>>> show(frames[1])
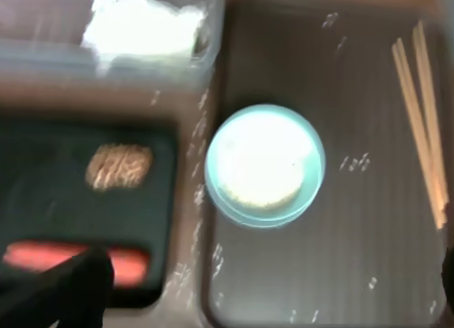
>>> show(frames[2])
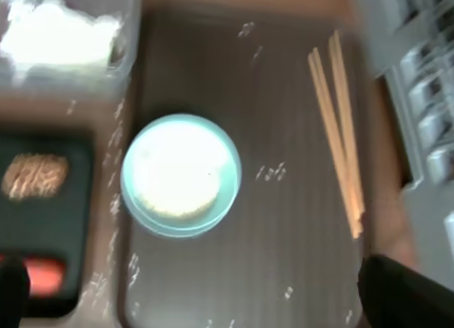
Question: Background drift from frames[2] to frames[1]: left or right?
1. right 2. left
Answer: 1

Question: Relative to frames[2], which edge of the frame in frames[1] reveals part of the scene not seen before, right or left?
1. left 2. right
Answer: 1

